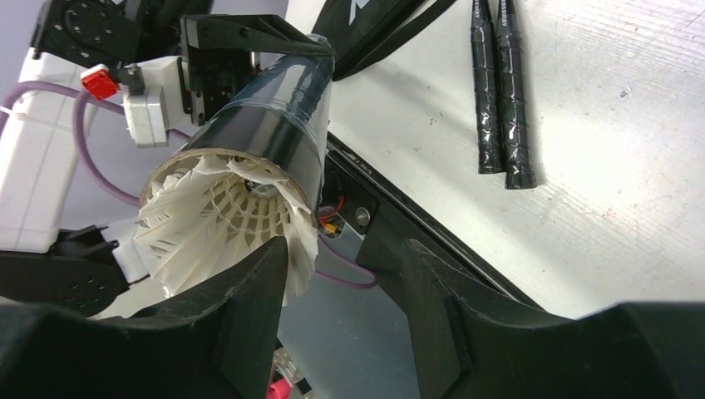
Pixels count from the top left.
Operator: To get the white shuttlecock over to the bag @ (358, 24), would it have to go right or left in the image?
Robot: right
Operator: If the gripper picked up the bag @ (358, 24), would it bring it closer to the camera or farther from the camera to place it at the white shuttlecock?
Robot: closer
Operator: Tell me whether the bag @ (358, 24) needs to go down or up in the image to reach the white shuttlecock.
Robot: down
